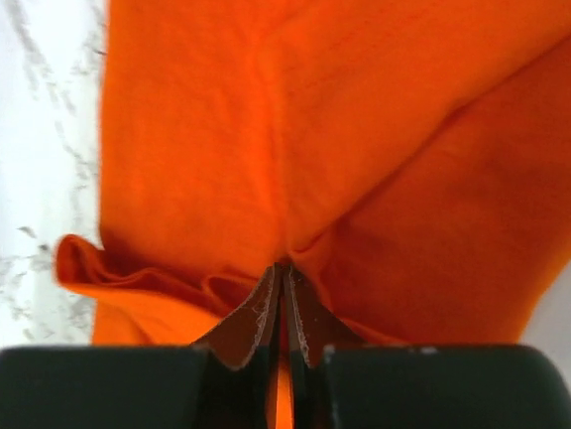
* **the spot at pixel (x=46, y=36) z-depth:** 19.4 cm
* **larger camera distance the spot at pixel (x=437, y=353) or the spot at pixel (x=356, y=3):** The spot at pixel (x=356, y=3)
* **the spot at pixel (x=202, y=285) depth from viewpoint:** 16.0 cm
* **spatial distance the spot at pixel (x=114, y=115) to the spot at pixel (x=465, y=166):** 13.5 cm
* **the spot at pixel (x=114, y=115) depth:** 16.0 cm
* **estimated depth of the spot at pixel (x=465, y=166):** 12.0 cm
* **depth at the spot at pixel (x=305, y=326):** 9.0 cm
